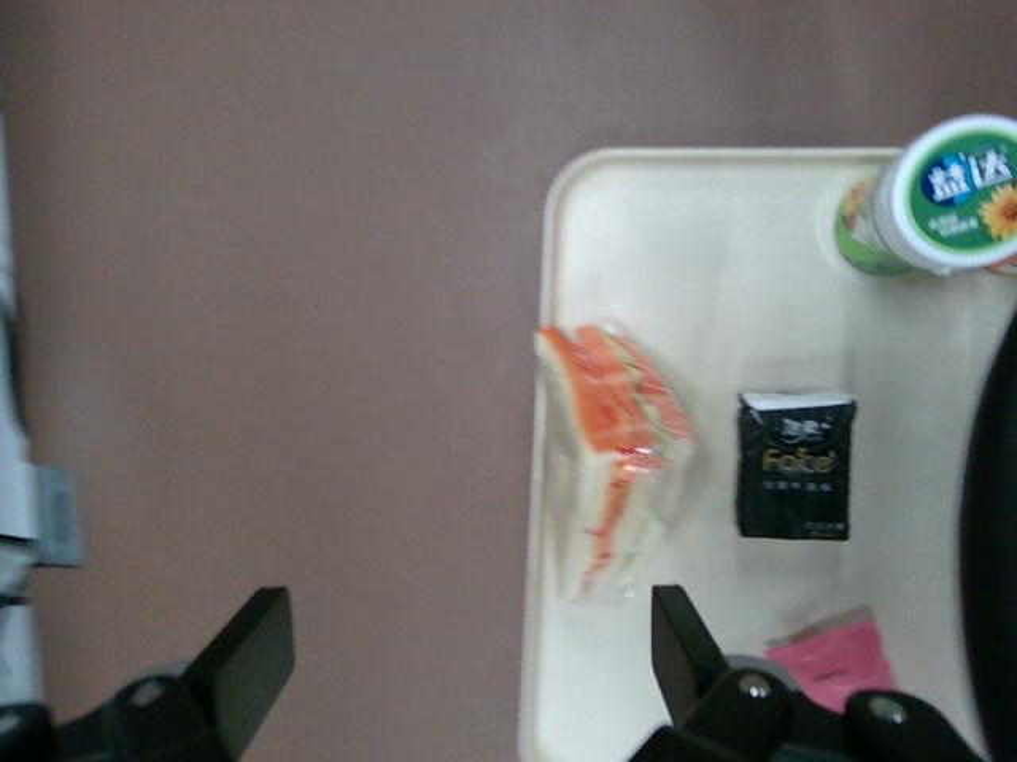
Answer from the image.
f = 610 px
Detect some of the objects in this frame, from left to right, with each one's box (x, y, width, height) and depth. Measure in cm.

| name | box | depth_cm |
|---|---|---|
| white tray | [520, 149, 497, 613] | 32.2 |
| wrapped sandwich | [536, 325, 158, 273] | 24.0 |
| black snack packet | [736, 392, 121, 148] | 29.9 |
| pink packet | [766, 619, 130, 94] | 31.5 |

